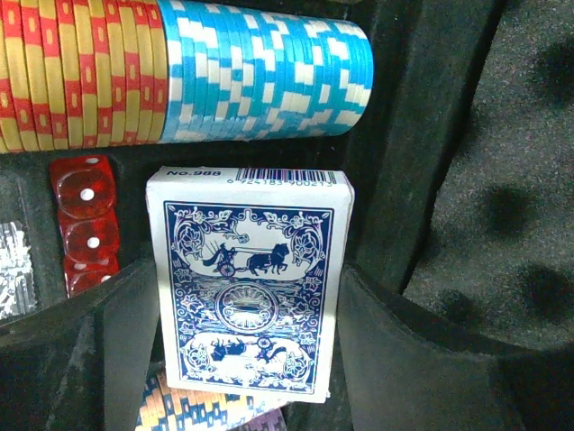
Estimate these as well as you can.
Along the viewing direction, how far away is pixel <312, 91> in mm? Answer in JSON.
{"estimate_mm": 118}
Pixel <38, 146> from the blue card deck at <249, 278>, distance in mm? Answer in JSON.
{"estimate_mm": 74}
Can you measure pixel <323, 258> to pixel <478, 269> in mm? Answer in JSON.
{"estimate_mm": 74}
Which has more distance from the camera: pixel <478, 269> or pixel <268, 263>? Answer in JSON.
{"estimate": "pixel <478, 269>"}
